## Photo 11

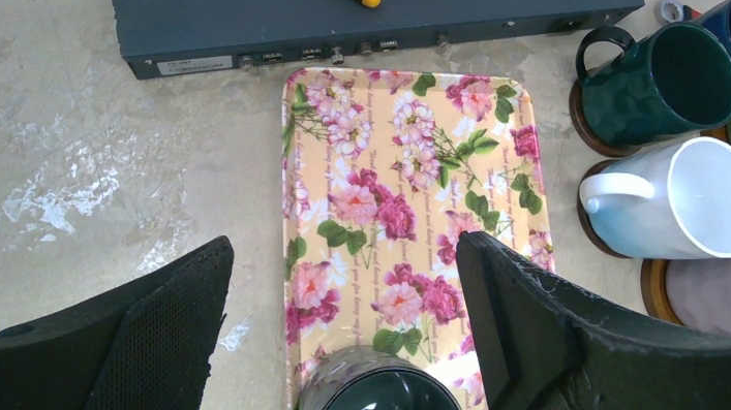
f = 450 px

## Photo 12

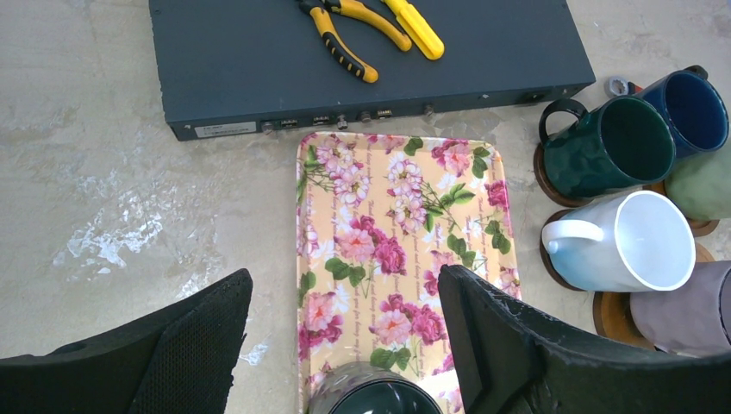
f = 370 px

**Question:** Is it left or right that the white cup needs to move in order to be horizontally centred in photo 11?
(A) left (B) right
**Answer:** A

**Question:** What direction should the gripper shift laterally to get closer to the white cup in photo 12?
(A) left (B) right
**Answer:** B

